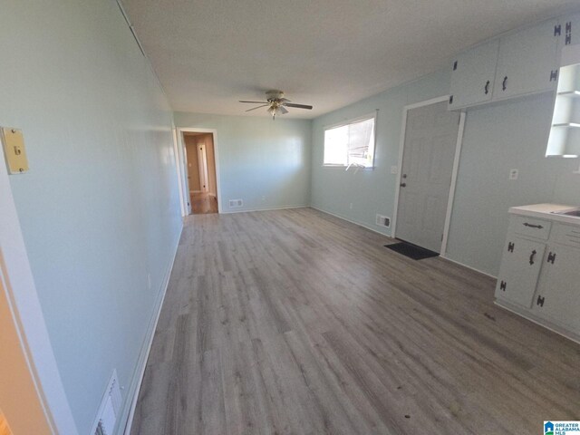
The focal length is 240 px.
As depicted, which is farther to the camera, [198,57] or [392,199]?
[392,199]

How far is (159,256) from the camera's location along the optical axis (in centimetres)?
246

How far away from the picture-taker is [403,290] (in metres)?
2.50

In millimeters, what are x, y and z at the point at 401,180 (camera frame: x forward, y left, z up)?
(3932, -1820, 602)

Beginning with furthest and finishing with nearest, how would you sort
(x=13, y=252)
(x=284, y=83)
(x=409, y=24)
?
(x=284, y=83), (x=409, y=24), (x=13, y=252)

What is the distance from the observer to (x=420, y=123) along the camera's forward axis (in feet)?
11.5

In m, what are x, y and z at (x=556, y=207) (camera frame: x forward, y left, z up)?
(2.07, -2.30, 0.08)

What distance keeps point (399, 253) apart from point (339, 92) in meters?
2.83

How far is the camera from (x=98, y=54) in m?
1.31

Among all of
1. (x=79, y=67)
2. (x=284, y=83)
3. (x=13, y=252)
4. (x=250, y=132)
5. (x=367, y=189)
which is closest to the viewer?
(x=13, y=252)

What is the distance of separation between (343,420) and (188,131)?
19.8 feet

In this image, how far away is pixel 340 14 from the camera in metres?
1.94

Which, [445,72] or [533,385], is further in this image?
[445,72]

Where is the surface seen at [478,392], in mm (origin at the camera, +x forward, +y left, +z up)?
(1401, -1099, -1024)

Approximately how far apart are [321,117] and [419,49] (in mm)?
3669

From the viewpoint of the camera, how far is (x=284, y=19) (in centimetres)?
200

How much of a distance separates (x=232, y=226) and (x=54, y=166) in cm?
424

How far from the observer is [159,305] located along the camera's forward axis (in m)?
2.24

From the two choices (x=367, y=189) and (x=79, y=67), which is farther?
(x=367, y=189)

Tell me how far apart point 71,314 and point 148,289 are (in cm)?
119

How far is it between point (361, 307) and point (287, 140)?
515cm

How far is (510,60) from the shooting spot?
2.28 metres

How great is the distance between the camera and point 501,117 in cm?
257
